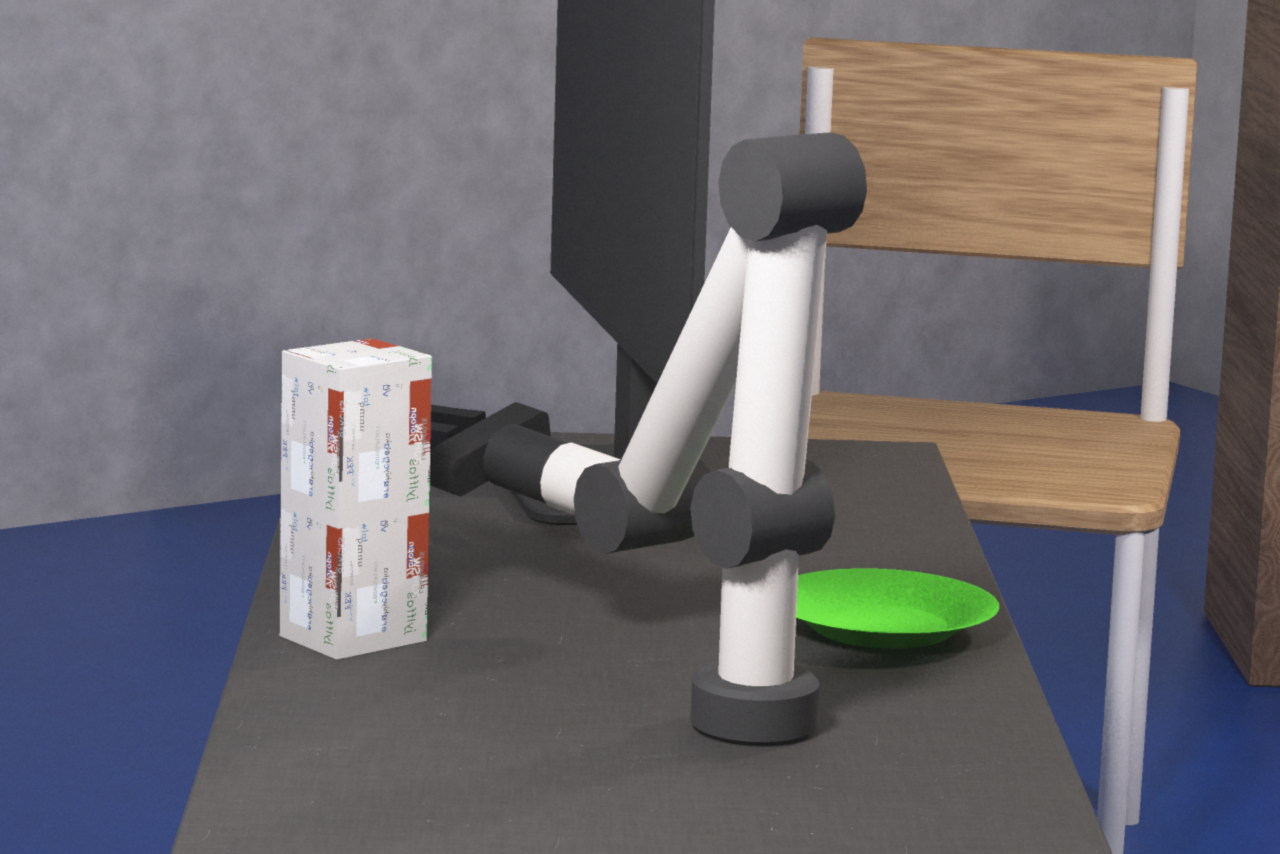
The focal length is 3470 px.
Distance from the box seen at (354, 497) to the plate seen at (889, 606)? A rough figure will do. Spell it out.
forty-one centimetres
Estimate the camera's range to the box seen at (354, 497). A rough figure will do. Spell it out.
two hundred twenty-nine centimetres
depth check: the monitor seen at (631, 185) beyond the spot at (729, 216)? Write 1 for yes and 0 for no.
1
What's the depth of the plate seen at (889, 606) in this frame? A rough figure will do. Spell it out.
two hundred forty-seven centimetres
